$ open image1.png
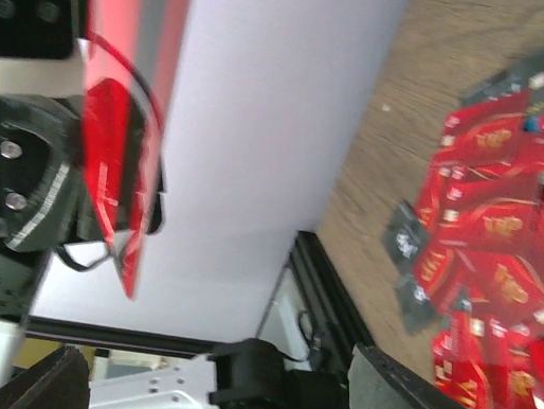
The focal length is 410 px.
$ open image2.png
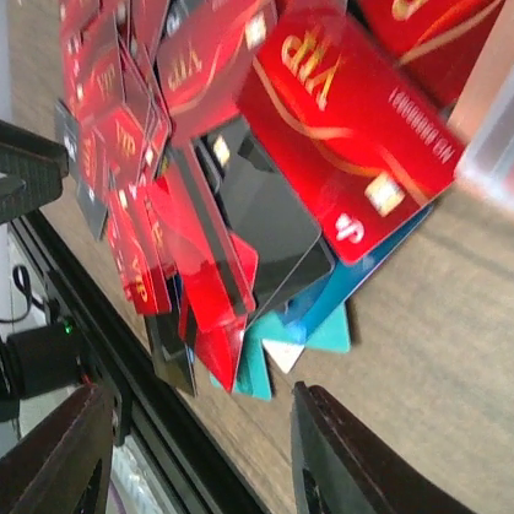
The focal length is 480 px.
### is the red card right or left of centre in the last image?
right

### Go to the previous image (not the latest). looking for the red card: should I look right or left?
right

